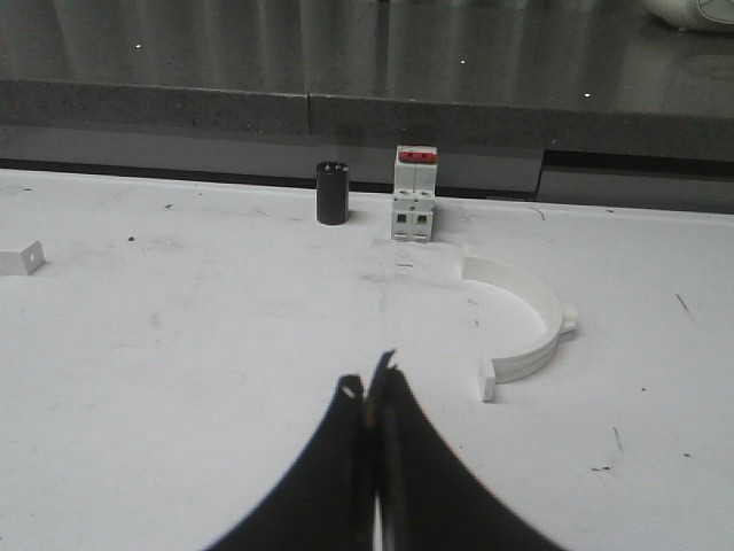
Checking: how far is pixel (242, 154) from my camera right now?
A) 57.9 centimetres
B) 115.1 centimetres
A
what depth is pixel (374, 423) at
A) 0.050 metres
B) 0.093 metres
B
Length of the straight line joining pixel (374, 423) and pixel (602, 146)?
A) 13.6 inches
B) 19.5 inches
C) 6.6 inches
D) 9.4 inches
B
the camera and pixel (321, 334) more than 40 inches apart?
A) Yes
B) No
B
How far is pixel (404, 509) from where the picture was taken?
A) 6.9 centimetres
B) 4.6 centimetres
A
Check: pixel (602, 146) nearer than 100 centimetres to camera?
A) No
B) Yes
B
